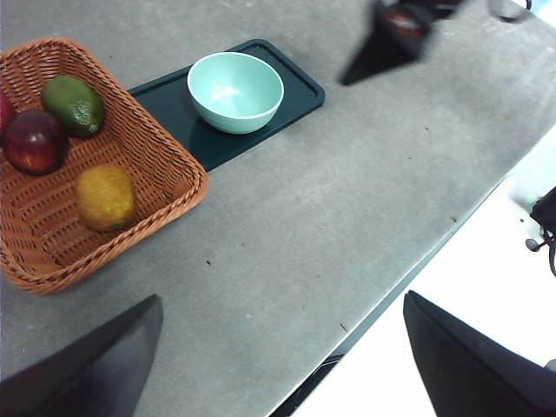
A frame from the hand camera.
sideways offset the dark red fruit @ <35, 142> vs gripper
Looks like 250mm left.
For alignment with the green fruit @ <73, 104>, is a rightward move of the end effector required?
no
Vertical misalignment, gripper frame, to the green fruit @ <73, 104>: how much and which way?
26mm up in the tool frame.
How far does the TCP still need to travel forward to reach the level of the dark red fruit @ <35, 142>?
The dark red fruit @ <35, 142> is 289mm ahead.
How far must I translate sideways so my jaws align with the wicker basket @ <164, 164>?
Something like 132mm left.
